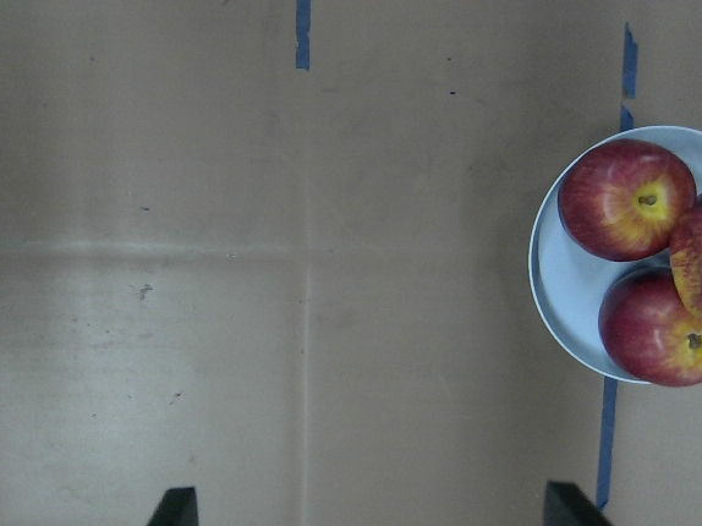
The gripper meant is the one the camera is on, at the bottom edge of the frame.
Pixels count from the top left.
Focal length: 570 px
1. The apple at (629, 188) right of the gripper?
Yes.
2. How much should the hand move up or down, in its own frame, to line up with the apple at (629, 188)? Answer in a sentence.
For the arm to point straight at the apple at (629, 188), its up/down shift in the gripper's own frame is 10.5 cm up.
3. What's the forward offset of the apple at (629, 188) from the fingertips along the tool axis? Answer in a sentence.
The remaining forward travel before the fingers are even with the apple at (629, 188) is 19.2 cm.
